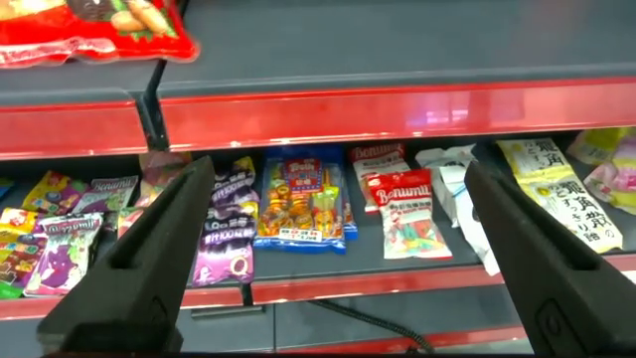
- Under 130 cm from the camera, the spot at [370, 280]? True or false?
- True.
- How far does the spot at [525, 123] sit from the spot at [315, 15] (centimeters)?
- Around 19.6 cm.
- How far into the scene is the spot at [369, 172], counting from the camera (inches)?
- Around 25.5 in.
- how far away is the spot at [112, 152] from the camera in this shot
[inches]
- Around 9.4 in.
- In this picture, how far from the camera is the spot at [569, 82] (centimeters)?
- Around 23.6 cm.
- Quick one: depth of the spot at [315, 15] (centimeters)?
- Around 29.0 cm.
